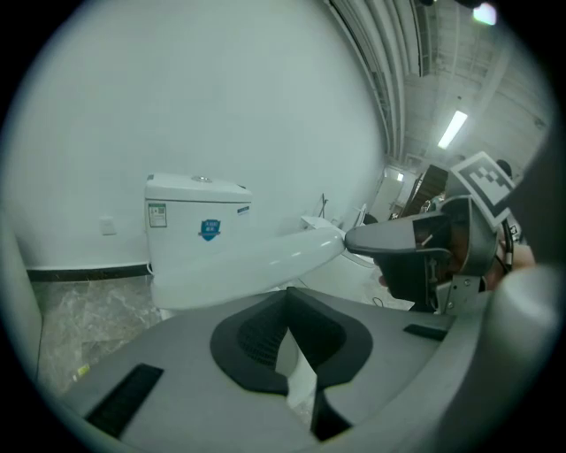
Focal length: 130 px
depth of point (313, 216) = 168 centimeters
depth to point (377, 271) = 175 centimeters
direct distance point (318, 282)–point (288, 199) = 76 centimeters
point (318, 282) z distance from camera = 99 centimeters
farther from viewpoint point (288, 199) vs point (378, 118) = point (378, 118)
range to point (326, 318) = 6 centimeters
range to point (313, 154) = 116 centimeters
